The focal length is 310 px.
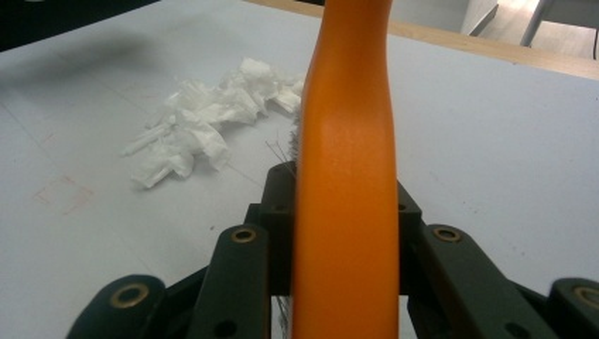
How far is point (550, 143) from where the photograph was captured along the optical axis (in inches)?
9.69

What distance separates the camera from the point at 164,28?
1.556 ft

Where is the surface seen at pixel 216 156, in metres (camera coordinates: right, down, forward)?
(-0.065, -0.010, 0.243)

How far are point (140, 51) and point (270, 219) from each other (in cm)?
44.0

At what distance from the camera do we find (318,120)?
77mm

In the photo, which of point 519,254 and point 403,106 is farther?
point 403,106

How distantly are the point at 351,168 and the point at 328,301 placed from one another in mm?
30

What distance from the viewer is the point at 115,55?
418 mm

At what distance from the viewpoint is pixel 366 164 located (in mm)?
73

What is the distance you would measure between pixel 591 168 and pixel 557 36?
207.9 centimetres

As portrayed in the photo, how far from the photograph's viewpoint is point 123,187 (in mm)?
243

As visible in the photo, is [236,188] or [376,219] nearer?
[376,219]

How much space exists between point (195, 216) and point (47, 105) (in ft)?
0.85

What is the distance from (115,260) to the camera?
0.20 m

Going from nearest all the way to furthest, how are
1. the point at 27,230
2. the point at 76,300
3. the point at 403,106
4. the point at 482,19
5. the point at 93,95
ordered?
the point at 76,300
the point at 27,230
the point at 403,106
the point at 93,95
the point at 482,19

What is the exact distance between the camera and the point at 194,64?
38.4cm

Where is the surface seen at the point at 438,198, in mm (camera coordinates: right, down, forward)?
(98, 21, 215)

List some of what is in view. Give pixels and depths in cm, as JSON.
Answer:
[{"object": "brush", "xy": [346, 168], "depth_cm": 7.3}]
